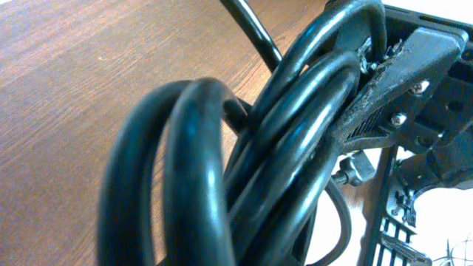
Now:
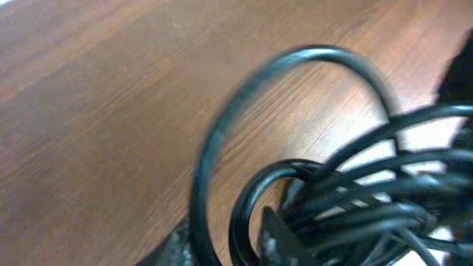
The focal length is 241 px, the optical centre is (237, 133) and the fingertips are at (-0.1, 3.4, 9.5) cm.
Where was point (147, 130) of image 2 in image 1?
[73, 160]
